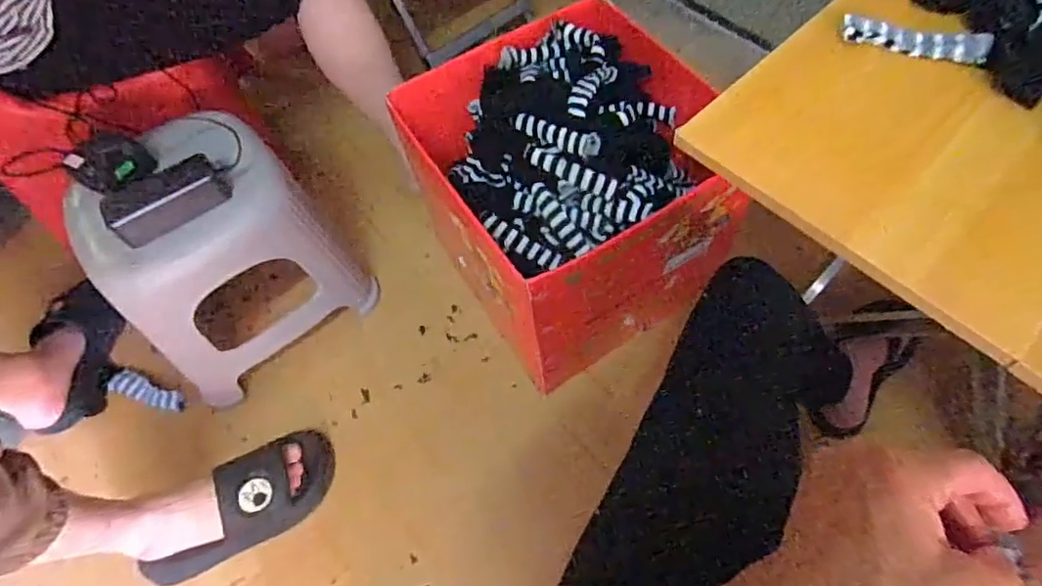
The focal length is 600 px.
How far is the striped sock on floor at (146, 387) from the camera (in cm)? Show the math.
Endpoints: (109, 377), (186, 403)
Actual size ≈ 12.4 cm
Size in the image = sqrt((186 - 109)^2 + (403 - 377)^2) = 81 px
Distance from the camera = focal length * actual size / size in the image = 600 * 12.4 / 81 = 91.9 cm
